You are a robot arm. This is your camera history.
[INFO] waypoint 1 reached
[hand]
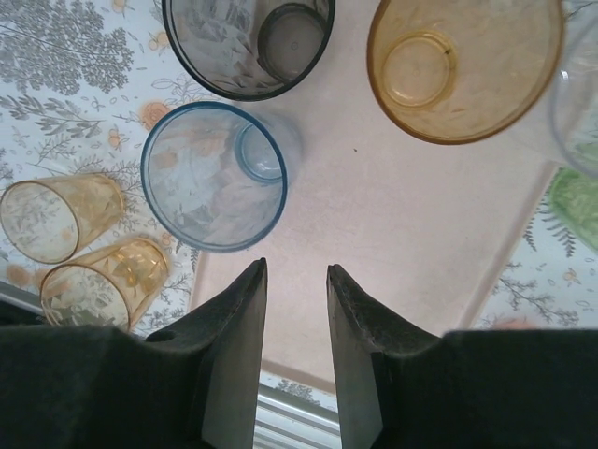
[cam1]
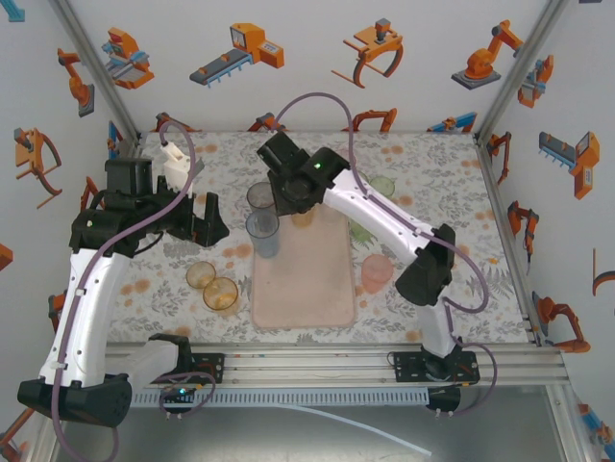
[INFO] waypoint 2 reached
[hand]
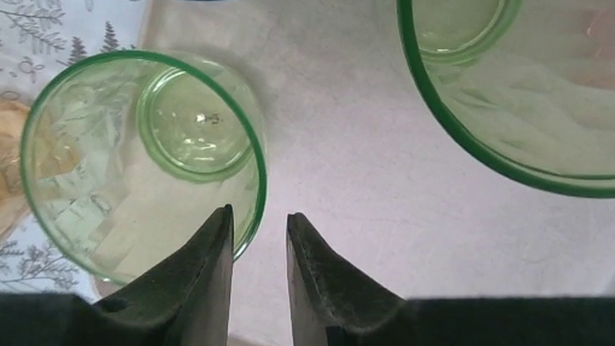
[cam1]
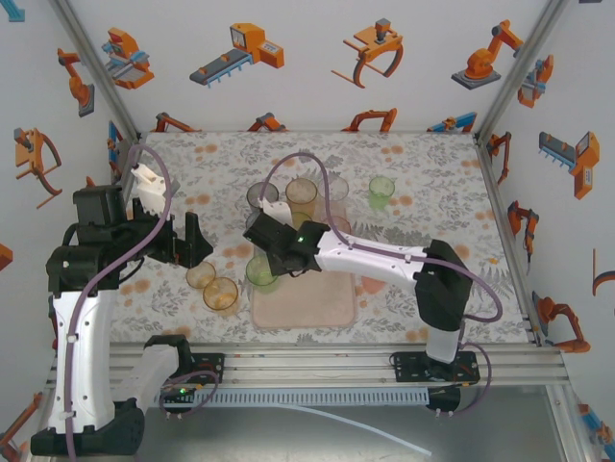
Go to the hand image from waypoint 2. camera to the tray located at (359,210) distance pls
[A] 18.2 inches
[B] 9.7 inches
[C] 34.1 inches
[B] 9.7 inches
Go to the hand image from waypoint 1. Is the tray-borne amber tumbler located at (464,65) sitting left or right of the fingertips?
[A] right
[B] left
[A] right
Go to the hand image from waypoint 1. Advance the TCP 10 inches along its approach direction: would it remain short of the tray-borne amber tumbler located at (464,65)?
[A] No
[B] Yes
[A] No
